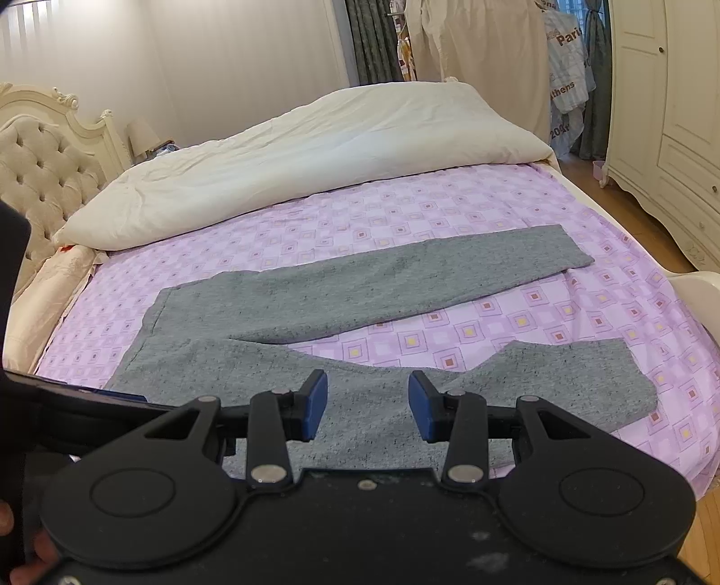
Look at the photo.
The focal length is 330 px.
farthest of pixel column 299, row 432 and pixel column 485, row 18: pixel column 485, row 18
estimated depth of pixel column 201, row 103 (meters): 2.04
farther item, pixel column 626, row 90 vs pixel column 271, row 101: pixel column 271, row 101
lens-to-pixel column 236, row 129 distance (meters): 2.20
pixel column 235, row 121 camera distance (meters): 2.16
